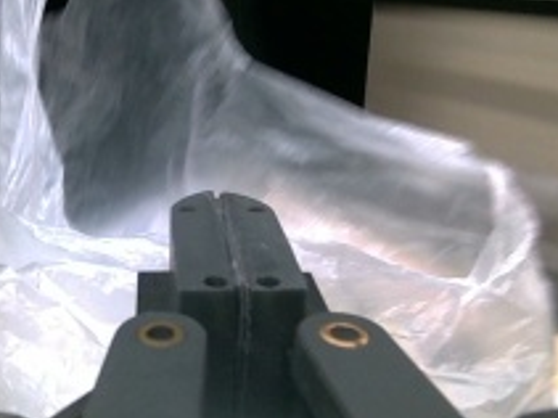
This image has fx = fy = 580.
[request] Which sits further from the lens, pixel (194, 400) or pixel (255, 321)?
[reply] Pixel (255, 321)
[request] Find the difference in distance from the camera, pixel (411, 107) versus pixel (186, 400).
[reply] Approximately 174.2cm
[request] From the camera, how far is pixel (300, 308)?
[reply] Approximately 8.7cm
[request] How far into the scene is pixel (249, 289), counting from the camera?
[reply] Approximately 8.5cm
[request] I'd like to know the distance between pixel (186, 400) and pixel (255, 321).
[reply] Approximately 2.5cm
